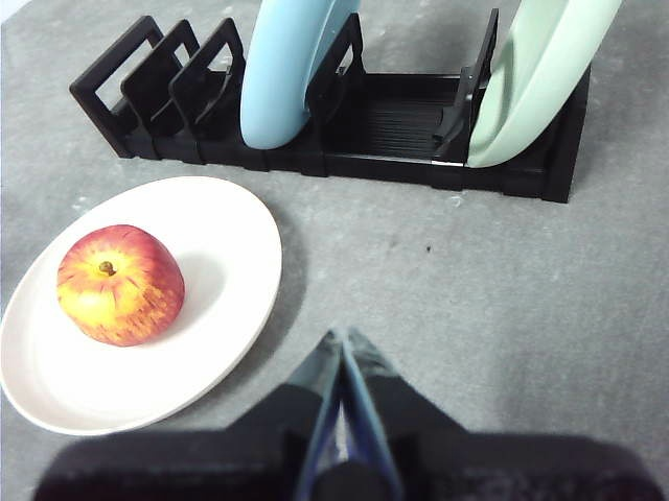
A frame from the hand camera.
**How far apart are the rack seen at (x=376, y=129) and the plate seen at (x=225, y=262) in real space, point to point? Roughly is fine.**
About 0.17 m.

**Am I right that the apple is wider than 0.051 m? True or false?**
True.

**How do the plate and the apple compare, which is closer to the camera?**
The apple.

